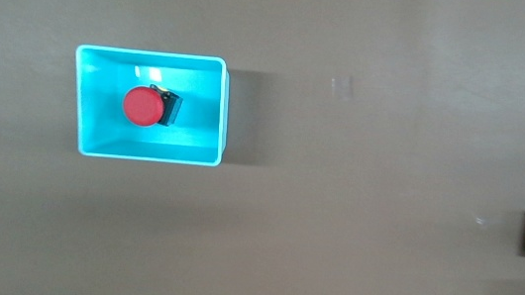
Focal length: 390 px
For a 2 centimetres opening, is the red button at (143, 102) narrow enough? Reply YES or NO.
NO
